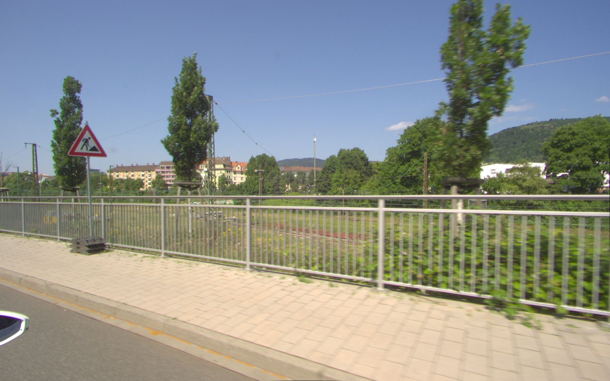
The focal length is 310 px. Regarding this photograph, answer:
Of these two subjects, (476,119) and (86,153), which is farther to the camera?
(86,153)

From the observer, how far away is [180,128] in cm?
838

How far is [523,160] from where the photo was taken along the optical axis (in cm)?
6610

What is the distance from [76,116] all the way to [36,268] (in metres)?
8.71

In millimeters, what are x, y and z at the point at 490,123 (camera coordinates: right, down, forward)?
(3022, -1154, 5106)

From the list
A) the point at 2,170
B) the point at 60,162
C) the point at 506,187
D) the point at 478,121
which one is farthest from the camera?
the point at 506,187

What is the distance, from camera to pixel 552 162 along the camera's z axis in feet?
213

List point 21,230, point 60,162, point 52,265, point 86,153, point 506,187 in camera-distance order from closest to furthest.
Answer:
point 52,265 < point 86,153 < point 21,230 < point 60,162 < point 506,187

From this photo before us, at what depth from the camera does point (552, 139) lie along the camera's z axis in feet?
215

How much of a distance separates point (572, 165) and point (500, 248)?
7641cm

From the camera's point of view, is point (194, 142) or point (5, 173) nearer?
point (194, 142)

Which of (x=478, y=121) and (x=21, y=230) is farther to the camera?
(x=21, y=230)

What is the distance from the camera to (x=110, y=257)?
6.86 m

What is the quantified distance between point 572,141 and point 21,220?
81490mm

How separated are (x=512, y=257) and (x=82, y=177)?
14793mm

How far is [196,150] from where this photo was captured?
874 cm

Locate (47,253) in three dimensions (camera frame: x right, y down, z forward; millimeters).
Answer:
(-6061, 1300, 7340)

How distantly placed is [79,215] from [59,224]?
1.24 metres

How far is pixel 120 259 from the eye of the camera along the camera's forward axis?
21.8 feet

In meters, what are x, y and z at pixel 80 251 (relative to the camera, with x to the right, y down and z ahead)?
(-5.38, 1.28, 7.47)

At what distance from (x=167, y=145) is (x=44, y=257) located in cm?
368

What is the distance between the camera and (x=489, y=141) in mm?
4887

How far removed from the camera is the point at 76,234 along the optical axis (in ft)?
29.8
